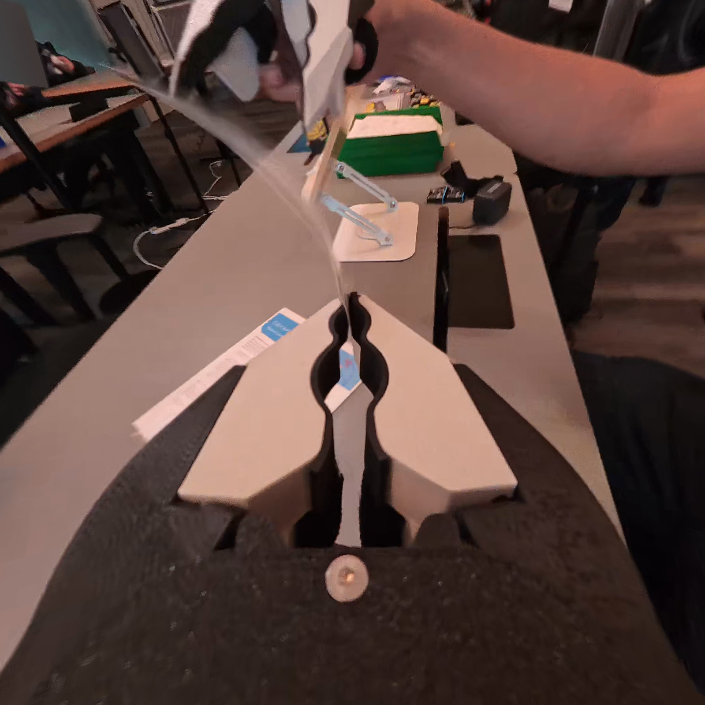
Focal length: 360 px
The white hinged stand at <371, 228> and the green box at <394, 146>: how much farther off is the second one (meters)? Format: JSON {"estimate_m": 0.194}
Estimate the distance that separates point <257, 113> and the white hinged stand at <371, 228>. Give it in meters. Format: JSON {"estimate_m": 4.642}
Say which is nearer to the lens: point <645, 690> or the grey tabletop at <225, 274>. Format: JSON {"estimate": "point <645, 690>"}
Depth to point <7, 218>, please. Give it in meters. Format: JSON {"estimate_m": 3.014}
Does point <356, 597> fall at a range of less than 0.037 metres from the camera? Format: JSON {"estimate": false}
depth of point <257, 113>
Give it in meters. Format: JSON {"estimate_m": 4.216}
